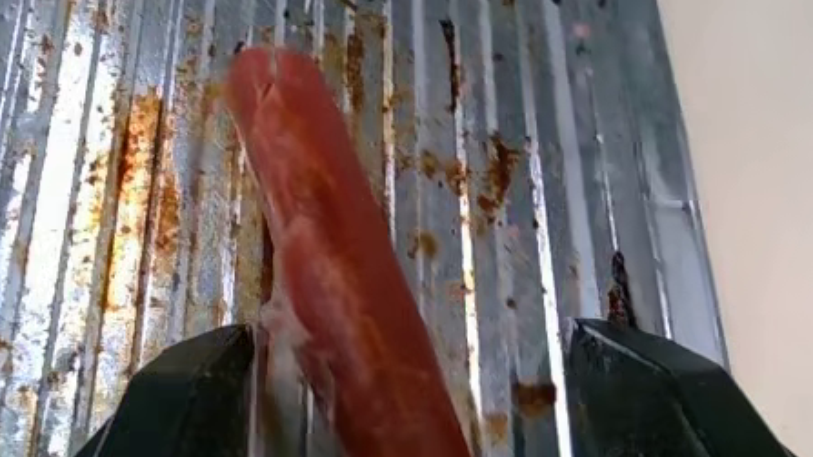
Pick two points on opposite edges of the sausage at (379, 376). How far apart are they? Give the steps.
Real size ≈ 1.7 cm
Opposite edges: (317, 395), (435, 360)
Apparent size = √((435 − 317)² + (395 − 360)²) = 123 px
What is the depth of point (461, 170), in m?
0.124
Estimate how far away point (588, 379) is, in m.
0.107
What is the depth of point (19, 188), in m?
0.112
